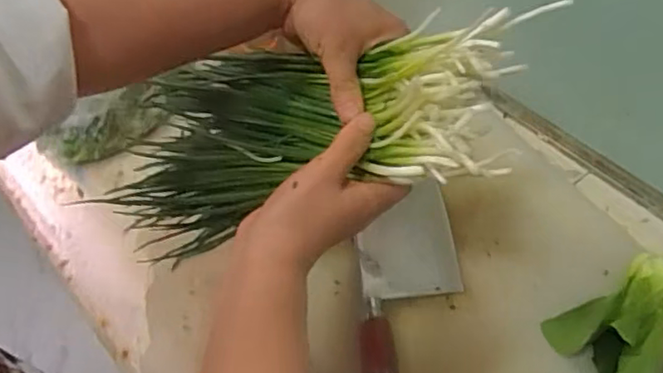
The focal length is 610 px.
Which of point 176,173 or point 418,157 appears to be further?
point 176,173

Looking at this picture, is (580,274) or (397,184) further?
(580,274)

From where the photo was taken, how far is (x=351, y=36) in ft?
1.401

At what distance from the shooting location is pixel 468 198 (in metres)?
0.650

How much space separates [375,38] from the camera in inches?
17.06

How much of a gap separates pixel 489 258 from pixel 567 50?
0.324m

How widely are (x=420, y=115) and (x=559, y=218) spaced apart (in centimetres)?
32.0

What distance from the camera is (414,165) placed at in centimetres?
38.3

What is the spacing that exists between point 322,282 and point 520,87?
40.1 cm

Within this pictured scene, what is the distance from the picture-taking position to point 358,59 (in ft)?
1.428

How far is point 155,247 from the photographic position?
68.1cm

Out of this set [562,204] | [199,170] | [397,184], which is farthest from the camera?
[562,204]

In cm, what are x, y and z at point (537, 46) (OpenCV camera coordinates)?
(27.3, -18.5, 80.2)

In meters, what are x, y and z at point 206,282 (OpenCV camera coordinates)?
(-0.131, 0.102, 0.655)

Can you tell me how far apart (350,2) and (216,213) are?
196 mm

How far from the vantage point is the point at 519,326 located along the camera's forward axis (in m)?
0.560

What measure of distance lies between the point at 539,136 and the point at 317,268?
32.1cm

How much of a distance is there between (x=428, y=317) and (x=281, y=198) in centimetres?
26.1

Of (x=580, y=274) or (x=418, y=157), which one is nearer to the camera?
(x=418, y=157)

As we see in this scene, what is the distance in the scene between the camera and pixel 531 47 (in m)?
0.798

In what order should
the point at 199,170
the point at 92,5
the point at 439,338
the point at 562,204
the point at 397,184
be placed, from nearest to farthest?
the point at 92,5, the point at 397,184, the point at 199,170, the point at 439,338, the point at 562,204

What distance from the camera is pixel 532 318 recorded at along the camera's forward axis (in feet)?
1.849

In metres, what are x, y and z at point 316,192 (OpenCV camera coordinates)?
(-0.008, 0.004, 0.383)
